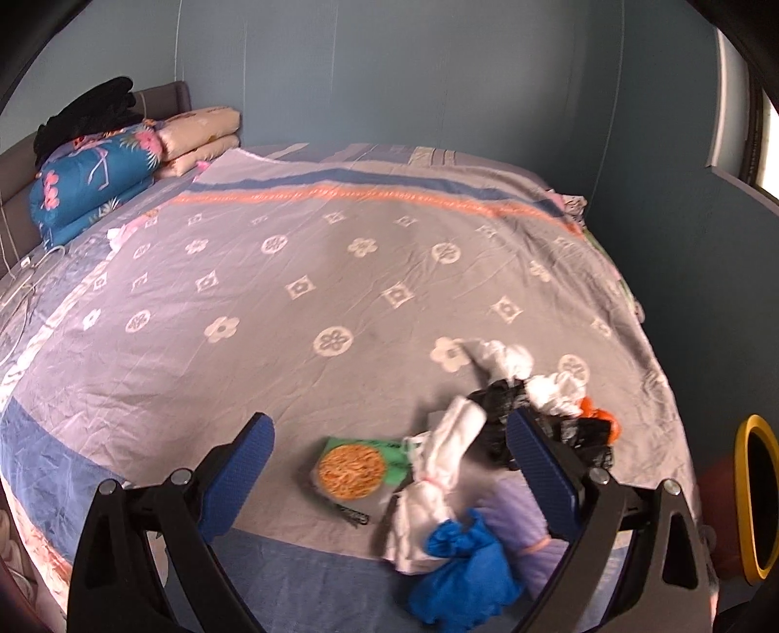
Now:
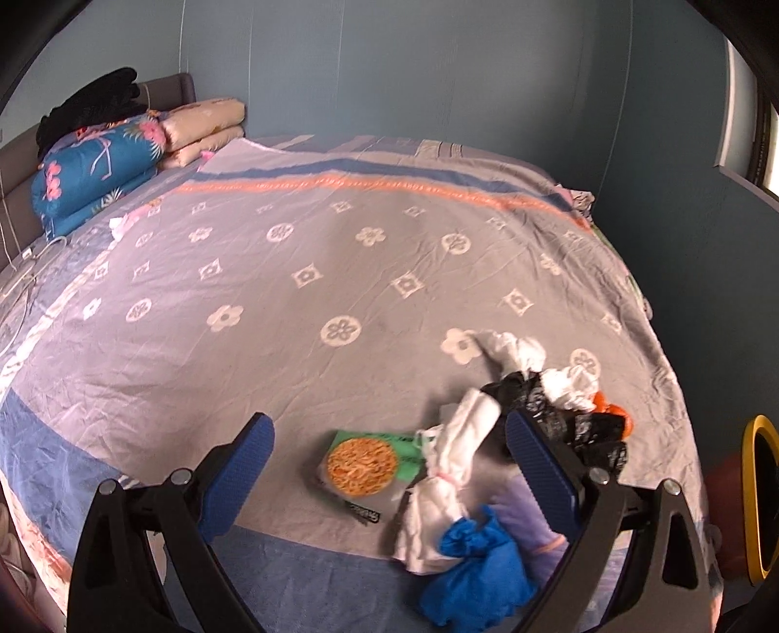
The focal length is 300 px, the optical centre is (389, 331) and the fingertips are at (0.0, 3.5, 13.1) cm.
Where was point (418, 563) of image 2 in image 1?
[407, 563]
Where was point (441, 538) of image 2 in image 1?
[428, 539]
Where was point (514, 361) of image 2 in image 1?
[501, 369]
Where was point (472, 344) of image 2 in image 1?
[461, 352]
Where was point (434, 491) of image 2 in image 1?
[421, 494]
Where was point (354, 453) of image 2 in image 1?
[344, 458]
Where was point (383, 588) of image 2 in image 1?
[374, 588]
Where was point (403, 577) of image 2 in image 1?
[393, 576]
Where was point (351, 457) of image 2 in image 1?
[342, 462]
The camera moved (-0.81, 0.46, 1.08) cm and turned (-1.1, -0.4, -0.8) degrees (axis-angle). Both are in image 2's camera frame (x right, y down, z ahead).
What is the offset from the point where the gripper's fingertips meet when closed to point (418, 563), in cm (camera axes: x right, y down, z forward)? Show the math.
Same point in image 1: (407, 563)
Lens distortion: too large to triangulate
Depth: about 15.0 cm
Right of the camera: about 1.9 cm
Down from the camera: about 15.0 cm
Offset = (right, down, depth) - fingertips = (1.9, 15.0, 15.0) - (0.0, 3.5, 13.1) = (1.9, 11.5, 1.9) cm
Between the fingers? no
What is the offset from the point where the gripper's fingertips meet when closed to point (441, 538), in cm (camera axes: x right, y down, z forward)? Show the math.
Same point in image 1: (428, 539)
Lens distortion: too large to triangulate
Depth: about 15.4 cm
Right of the camera: about 3.3 cm
Down from the camera: about 13.1 cm
Offset = (right, down, depth) - fingertips = (3.3, 13.1, 15.4) - (0.0, 3.5, 13.1) = (3.3, 9.6, 2.3) cm
Between the fingers? no
